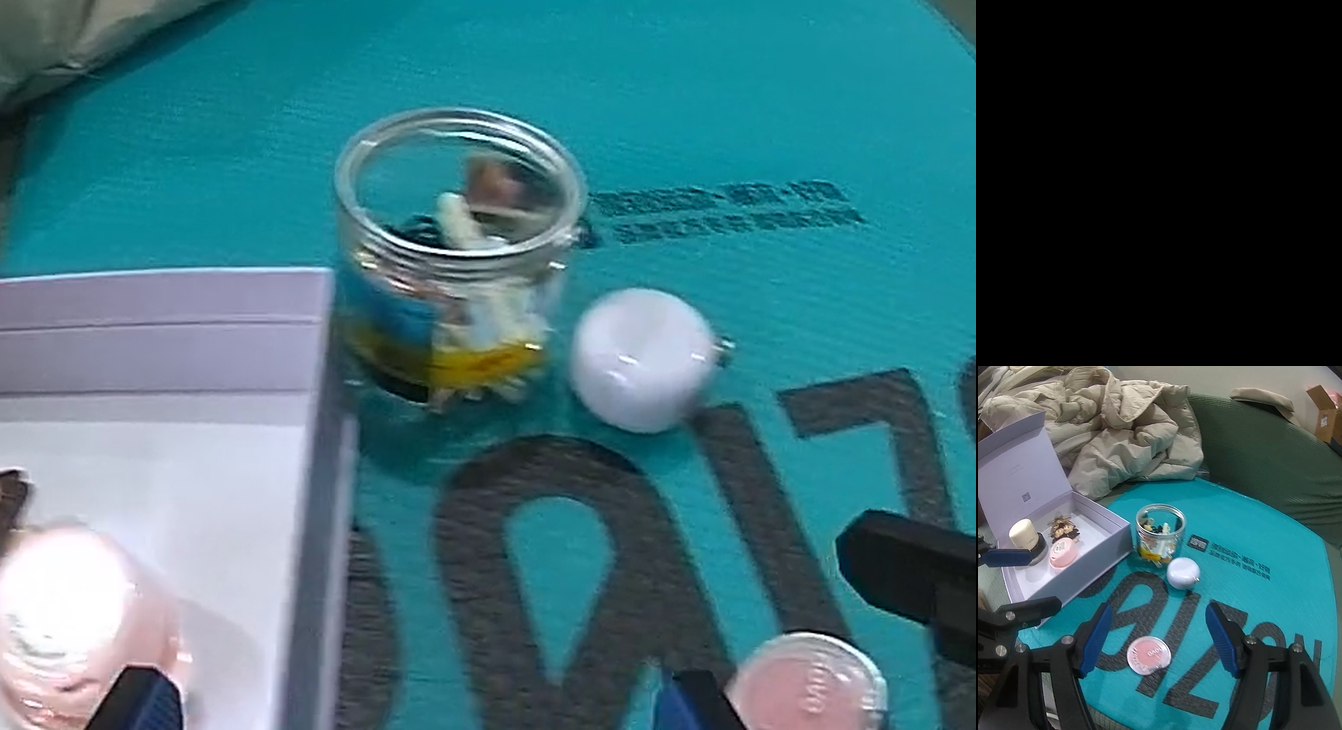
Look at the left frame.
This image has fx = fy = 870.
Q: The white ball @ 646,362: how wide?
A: 4.8 cm
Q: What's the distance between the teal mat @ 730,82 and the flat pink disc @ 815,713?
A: 36.0 cm
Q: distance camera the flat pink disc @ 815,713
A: 22.5 cm
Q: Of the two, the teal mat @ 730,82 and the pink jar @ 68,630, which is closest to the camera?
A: the pink jar
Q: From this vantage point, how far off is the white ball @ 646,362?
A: 27.1 cm
